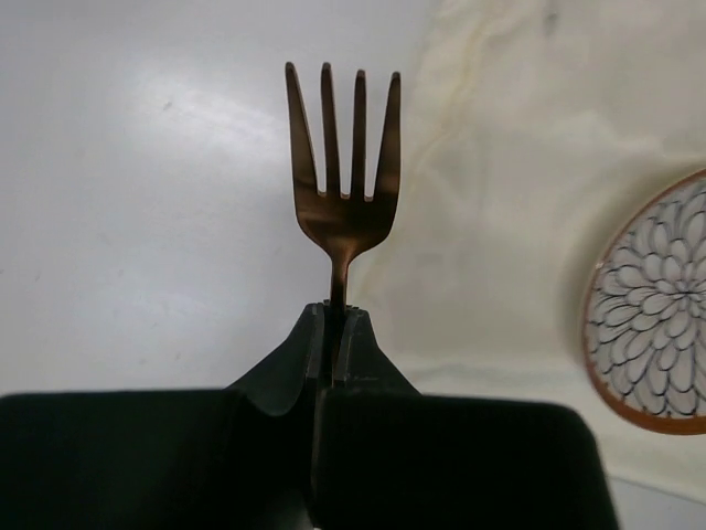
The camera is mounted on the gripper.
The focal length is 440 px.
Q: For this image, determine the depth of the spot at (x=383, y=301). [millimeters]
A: 315 mm
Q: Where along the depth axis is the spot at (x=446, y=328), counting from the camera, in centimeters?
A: 32.5 cm
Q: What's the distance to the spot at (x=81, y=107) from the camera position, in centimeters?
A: 26.5 cm
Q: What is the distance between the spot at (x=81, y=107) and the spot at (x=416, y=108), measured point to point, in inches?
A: 8.2 in
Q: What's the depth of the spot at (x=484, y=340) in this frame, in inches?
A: 13.0 in
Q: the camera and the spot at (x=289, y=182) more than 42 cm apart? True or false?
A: false
